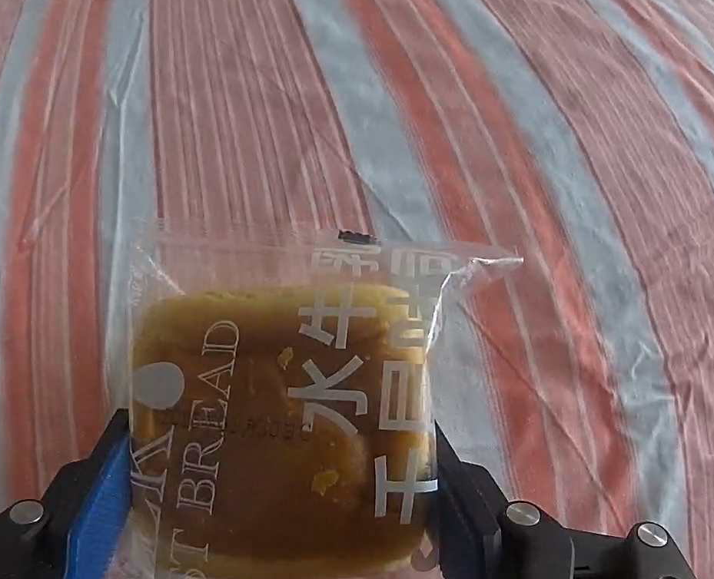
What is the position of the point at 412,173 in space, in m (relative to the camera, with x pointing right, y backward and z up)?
(0.023, -0.187, 0.047)

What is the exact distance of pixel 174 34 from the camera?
21.8cm

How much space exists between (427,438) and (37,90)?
10.40 inches

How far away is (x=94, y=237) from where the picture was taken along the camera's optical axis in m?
0.174

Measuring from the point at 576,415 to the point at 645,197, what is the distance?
0.352 ft

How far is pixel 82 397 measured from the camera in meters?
0.152

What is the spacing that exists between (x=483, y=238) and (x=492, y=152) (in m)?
0.042

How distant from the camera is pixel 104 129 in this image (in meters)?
0.194

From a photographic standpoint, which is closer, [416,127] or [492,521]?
[492,521]

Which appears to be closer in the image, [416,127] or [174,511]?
[174,511]

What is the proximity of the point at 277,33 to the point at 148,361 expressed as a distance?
0.613 feet

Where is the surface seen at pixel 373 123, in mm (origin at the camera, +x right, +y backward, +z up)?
(9, -196, 71)

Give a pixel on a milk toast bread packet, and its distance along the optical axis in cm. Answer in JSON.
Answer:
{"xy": [277, 401], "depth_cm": 9.6}

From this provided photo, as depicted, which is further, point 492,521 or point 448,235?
point 448,235

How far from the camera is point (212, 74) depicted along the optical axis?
206 millimetres

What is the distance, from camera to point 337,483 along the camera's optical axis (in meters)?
0.091

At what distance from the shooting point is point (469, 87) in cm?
20.5

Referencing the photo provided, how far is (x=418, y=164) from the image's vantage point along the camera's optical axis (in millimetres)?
189
